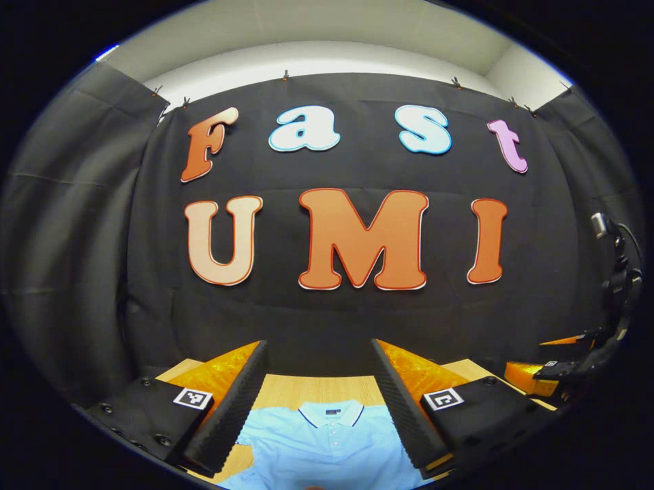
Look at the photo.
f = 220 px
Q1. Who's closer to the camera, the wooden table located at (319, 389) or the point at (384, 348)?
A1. the point at (384, 348)

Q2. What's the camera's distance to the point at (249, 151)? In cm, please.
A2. 68.3 cm

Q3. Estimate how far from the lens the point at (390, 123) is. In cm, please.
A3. 60.8 cm

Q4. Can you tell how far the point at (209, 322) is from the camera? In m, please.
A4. 0.663 m

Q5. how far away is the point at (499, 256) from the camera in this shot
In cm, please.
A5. 51.5 cm

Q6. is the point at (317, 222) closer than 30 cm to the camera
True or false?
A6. false

